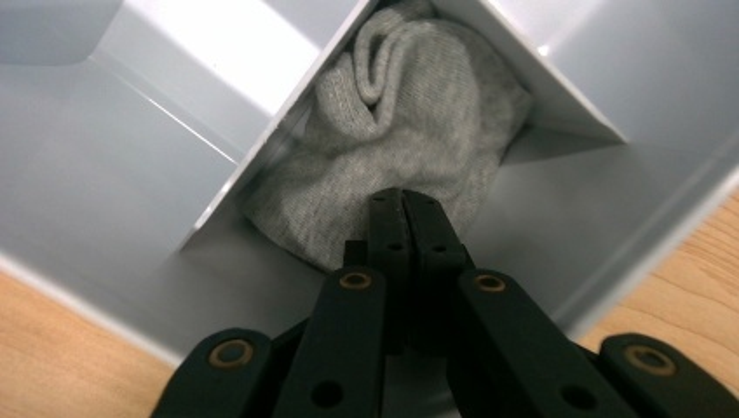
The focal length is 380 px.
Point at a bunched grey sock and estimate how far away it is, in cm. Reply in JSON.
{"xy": [410, 138], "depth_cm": 10.0}
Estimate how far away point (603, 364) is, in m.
0.05
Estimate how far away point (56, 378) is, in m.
0.15
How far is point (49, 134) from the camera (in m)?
0.09
